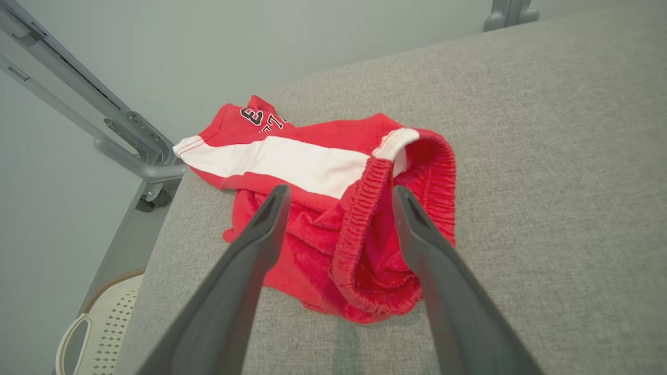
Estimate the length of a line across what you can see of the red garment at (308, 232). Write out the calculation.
Real size: about 12.3 cm
Edge pixels: (299, 299), (325, 123)
Apparent size = sqrt((325 - 299)^2 + (299 - 123)^2) = 178 px
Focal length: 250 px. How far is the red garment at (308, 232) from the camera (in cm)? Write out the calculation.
Depth = focal length * real size / apparent size = 250 * 12.3 / 178 = 17.3 cm
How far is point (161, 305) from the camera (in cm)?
21.5
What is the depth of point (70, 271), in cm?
55.9
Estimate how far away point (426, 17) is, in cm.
54.6
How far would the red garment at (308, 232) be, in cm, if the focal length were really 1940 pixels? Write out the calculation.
Depth = focal length * real size / apparent size = 1940 * 12.3 / 178 = 134.1 cm
